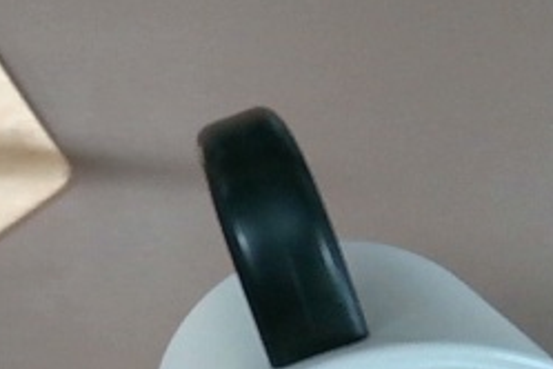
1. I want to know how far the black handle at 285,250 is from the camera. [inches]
5 in.
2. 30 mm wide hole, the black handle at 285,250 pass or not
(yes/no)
Yes.
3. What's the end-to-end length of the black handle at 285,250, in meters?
0.04 m.
